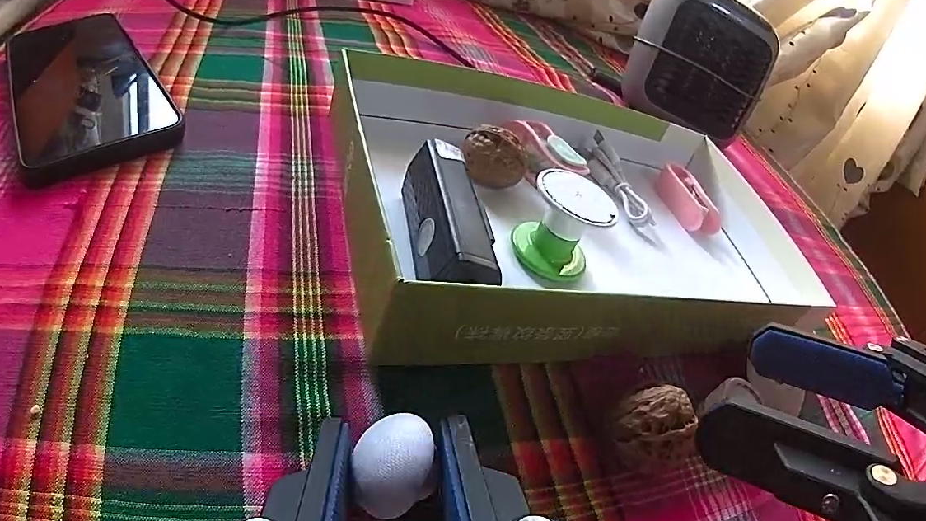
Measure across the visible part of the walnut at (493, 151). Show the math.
True size ≈ 2.8 cm
Edge pixels: (487, 124), (501, 188)
Apparent size = √((501 - 487)² + (188 - 124)²) = 66 px
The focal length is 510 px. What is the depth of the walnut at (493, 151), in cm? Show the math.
Distance from the camera = focal length · true size / apparent size = 510 · 2.8 / 66 = 21.6 cm
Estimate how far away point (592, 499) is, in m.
0.134
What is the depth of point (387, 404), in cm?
14.1
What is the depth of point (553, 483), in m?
0.136
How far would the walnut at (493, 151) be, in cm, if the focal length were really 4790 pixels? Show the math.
Distance from the camera = focal length · true size / apparent size = 4790 · 2.8 / 66 = 203.2 cm
